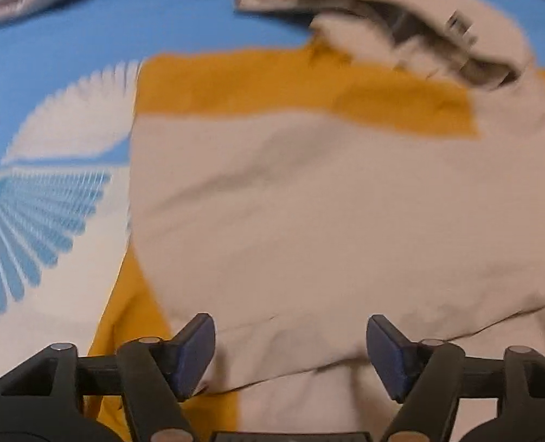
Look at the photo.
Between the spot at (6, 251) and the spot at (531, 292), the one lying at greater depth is the spot at (6, 251).
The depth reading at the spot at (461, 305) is 219 millimeters.
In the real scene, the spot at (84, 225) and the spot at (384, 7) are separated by 353 millimeters, point to point.
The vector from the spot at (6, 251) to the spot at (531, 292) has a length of 377 millimeters.
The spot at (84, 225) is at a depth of 275 millimeters.
